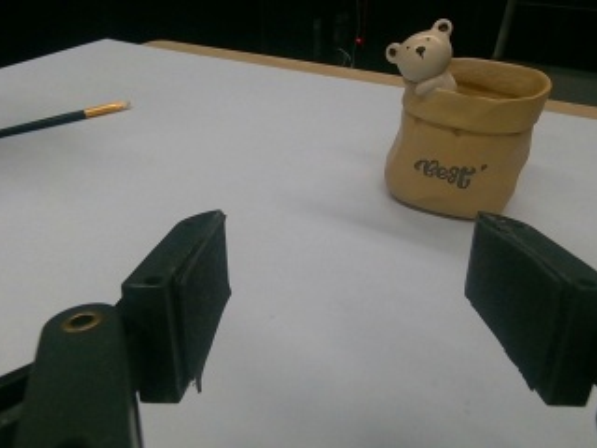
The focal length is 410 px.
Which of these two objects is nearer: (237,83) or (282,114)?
(282,114)

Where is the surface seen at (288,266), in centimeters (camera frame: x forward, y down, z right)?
(22.2, 2.3, -0.5)

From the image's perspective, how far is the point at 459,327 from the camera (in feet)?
0.602

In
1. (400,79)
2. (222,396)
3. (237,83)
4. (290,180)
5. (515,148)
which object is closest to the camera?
(222,396)

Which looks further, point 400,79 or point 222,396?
point 400,79

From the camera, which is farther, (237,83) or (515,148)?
(237,83)

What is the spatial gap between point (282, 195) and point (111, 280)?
0.385ft

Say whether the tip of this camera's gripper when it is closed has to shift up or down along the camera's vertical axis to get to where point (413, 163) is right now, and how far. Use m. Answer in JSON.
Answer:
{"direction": "up", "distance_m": 0.042}

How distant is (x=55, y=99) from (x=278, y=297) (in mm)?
386

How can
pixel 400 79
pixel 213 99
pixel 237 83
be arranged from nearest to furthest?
1. pixel 213 99
2. pixel 237 83
3. pixel 400 79

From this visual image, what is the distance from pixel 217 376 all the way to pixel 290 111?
0.286 m

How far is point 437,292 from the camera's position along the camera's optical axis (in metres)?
0.201

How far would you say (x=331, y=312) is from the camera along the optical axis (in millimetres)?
195

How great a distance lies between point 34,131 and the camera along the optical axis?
1.248 ft

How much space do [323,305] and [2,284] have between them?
17.2 centimetres

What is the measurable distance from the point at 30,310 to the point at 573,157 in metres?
0.369

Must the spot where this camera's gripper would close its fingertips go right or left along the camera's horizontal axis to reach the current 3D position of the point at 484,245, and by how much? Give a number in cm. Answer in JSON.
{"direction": "right", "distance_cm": 2.9}

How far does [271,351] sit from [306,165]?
16.5 centimetres

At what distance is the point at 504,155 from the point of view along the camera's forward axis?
215mm

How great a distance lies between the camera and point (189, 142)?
1.141 feet

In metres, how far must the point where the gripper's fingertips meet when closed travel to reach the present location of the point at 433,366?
0.090

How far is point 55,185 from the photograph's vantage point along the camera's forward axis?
301 mm

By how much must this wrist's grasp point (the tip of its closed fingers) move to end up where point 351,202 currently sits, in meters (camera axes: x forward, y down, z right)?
(0.154, -0.021, 0.022)

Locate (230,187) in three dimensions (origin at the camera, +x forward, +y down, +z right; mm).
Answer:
(289, -26, -48)

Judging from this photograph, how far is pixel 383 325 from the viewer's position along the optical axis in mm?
187

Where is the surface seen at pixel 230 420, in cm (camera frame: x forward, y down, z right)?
(15.6, 7.5, -2.6)

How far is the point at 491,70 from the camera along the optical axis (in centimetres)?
24.7
